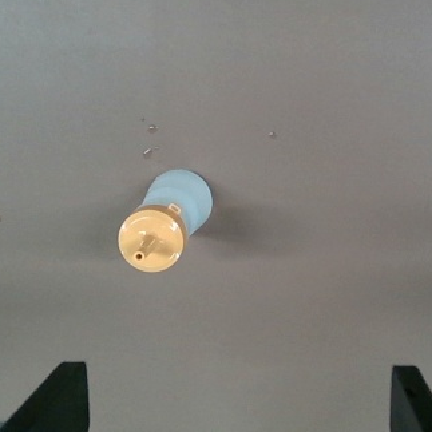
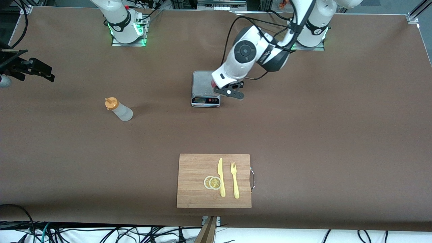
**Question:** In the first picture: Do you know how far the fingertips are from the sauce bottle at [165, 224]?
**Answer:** 10.0 in.

